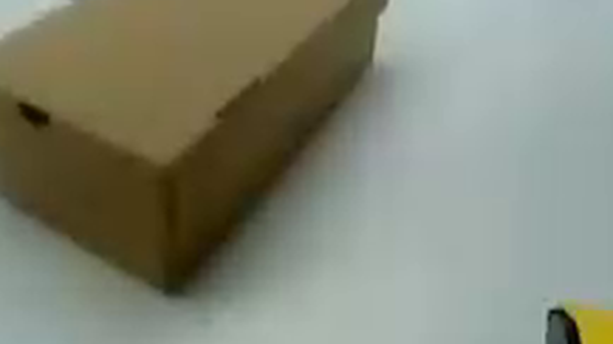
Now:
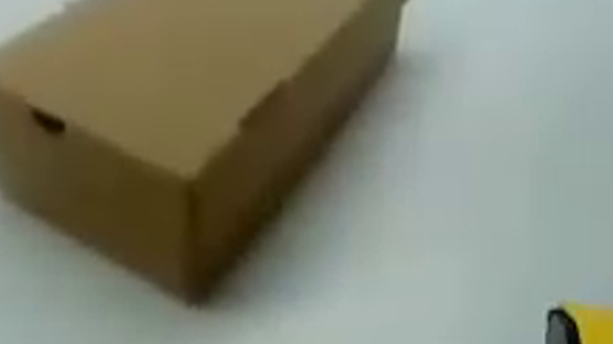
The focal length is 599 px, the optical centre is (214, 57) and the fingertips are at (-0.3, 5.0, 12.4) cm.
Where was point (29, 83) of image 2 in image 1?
[16, 78]
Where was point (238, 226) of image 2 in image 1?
[216, 221]
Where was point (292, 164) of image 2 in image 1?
[269, 164]
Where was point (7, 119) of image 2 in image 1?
out of view
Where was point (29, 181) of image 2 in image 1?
[14, 176]
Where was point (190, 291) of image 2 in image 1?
[169, 283]
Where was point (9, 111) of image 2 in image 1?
out of view
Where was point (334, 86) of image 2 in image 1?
[311, 88]
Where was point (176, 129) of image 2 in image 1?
[156, 121]
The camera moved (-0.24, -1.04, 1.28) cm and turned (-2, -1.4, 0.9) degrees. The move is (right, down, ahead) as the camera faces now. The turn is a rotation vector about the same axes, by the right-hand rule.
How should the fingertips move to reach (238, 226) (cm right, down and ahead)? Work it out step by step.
In image 1: (216, 221)
Lens distortion: small
With the camera's turn undone = (216, 221) rotated by (2, 1.4, -0.9) degrees = (233, 199)
Disparity in y = 199 − 226 = -27 px
Pixels from centre = 199 − 57 = 142 px
Depth = (focal length × move down − pixels from centre × move ahead) ÷ disparity = (599 × (-1.04) − 142 × 1.28) ÷ (-27) = (-622.96 − 181.76) ÷ (-27) = -804.72 ÷ (-27) = 29.8 cm
Right of the camera ≈ 1.2 cm
Down from the camera ≈ 8.7 cm
From the fingertips = (right, down, depth) − fingertips = (1.2, 8.7, 29.8) − (-0.3, 5.0, 12.4) = (1.5, 3.7, 17.4) cm
Between the fingers? no
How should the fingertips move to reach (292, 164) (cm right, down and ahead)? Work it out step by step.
In image 1: (269, 164)
Lens distortion: small
With the camera's turn undone = (269, 164) rotated by (2, 1.4, -0.9) degrees = (285, 142)
Disparity in y = 142 − 164 = -22 px
Pixels from centre = 142 − 57 = 85 px
Depth = (focal length × move down − pixels from centre × move ahead) ÷ disparity = (599 × (-1.04) − 85 × 1.28) ÷ (-22) = (-622.96 − 108.8) ÷ (-22) = -731.76 ÷ (-22) = 33.3 cm
Right of the camera ≈ 4.4 cm
Down from the camera ≈ 6.1 cm
From the fingertips = (right, down, depth) − fingertips = (4.4, 6.1, 33.3) − (-0.3, 5.0, 12.4) = (4.7, 1.1, 20.9) cm
Between the fingers? no
